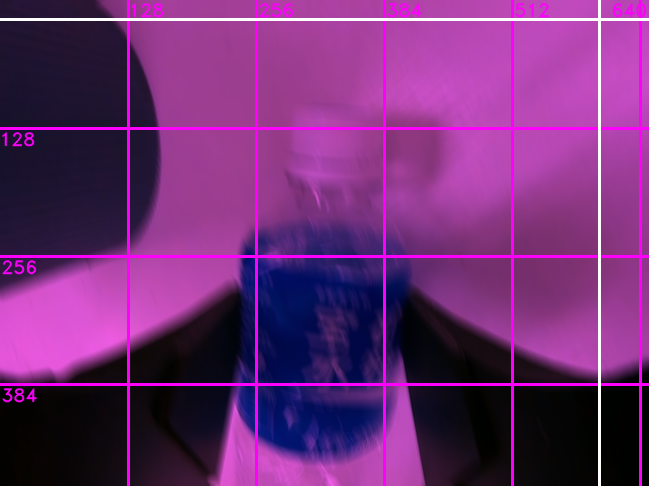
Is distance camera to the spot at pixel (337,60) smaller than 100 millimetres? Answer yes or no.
No.
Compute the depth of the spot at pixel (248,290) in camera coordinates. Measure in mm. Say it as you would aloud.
One hundred twenty-five millimetres.
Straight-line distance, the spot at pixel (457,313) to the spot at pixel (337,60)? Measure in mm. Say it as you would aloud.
One hundred fourteen millimetres.
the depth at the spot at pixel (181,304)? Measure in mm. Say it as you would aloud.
Two hundred fifty millimetres.
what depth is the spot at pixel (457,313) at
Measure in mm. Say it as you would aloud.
One hundred sixty millimetres.
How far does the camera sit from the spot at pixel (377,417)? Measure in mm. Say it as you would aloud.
One hundred thirty-four millimetres.
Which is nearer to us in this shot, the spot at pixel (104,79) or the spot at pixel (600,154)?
The spot at pixel (600,154).
